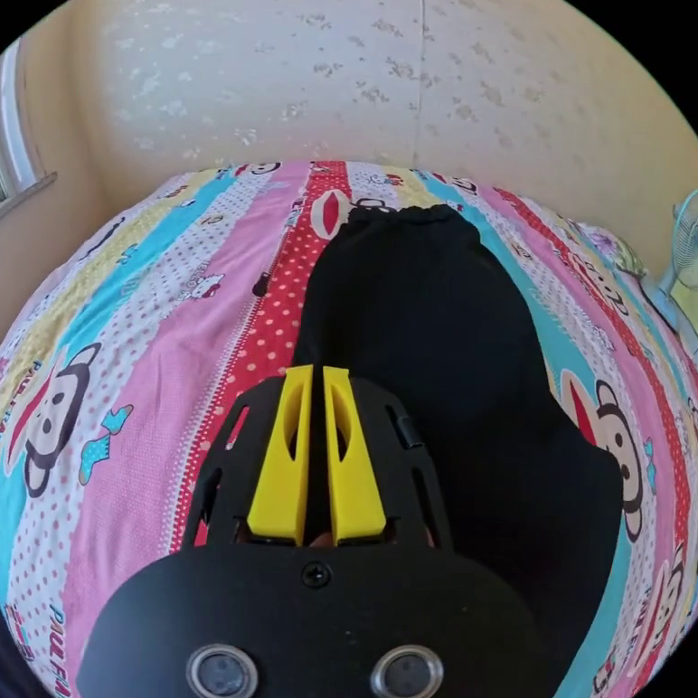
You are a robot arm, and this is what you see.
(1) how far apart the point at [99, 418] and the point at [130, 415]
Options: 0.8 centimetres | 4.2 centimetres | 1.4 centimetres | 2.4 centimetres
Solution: 4.2 centimetres
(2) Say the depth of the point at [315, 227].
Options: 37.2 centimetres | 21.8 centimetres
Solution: 37.2 centimetres
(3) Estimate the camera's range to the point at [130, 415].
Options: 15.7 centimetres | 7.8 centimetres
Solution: 15.7 centimetres
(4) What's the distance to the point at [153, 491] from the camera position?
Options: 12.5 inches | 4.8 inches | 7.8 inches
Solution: 4.8 inches
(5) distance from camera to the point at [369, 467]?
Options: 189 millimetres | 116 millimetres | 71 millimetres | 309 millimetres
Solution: 71 millimetres
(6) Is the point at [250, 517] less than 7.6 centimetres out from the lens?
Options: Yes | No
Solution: Yes
